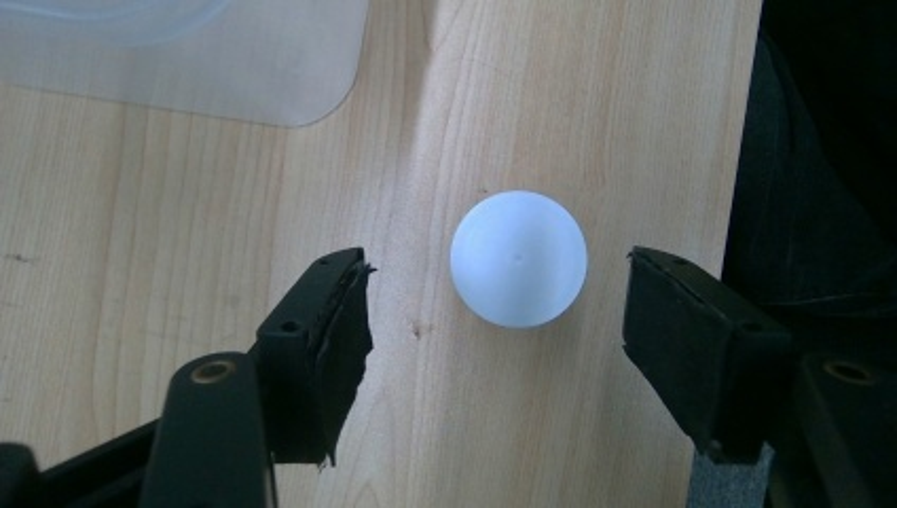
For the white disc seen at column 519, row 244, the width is 0.04 m.
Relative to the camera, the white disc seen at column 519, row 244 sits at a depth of 0.13 m.
